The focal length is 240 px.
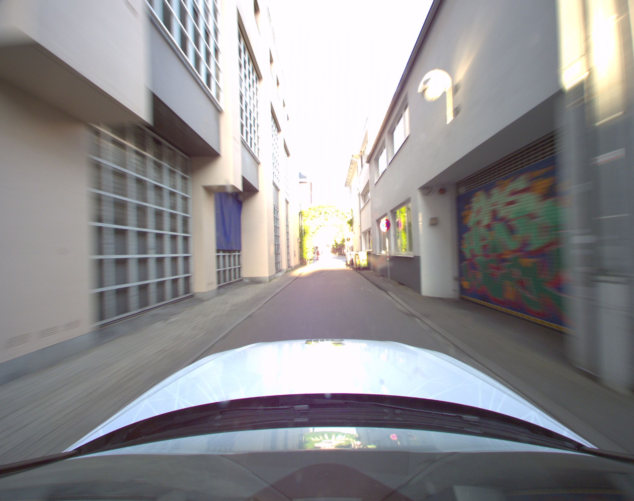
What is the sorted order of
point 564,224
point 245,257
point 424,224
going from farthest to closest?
point 245,257 → point 424,224 → point 564,224

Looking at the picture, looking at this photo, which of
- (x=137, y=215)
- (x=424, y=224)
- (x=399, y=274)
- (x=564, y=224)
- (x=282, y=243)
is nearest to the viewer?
(x=564, y=224)

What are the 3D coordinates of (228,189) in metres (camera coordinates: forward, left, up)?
(8.15, 3.19, 2.01)

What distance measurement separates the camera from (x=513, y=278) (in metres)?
4.90

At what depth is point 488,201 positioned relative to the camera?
557cm

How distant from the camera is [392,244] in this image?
1099cm

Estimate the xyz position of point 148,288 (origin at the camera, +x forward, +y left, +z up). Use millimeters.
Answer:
(5690, 4140, -922)

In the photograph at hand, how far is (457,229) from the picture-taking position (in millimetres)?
6929

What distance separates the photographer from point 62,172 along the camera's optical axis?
352 centimetres

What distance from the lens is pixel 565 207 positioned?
9.70 feet

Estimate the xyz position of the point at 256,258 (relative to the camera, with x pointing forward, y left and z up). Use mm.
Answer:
(12006, 3293, -454)

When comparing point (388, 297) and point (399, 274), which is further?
point (399, 274)

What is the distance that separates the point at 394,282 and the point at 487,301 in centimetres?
452

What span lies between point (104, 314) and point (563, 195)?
24.2ft

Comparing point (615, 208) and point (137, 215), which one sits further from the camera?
point (137, 215)

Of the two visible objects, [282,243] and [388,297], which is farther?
[282,243]

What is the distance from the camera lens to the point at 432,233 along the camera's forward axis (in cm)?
730

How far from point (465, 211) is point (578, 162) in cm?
397

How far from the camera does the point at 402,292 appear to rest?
8045mm

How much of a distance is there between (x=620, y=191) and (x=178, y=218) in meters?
8.47

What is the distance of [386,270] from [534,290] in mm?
7739

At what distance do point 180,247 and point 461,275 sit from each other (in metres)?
8.17

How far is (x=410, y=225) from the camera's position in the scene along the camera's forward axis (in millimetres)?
8970
